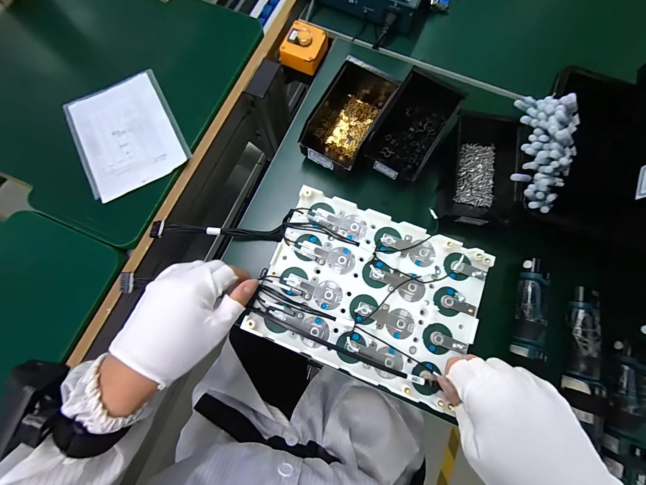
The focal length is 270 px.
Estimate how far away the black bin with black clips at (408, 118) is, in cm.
46.8
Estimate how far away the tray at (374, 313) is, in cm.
30.0
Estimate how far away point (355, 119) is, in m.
0.443
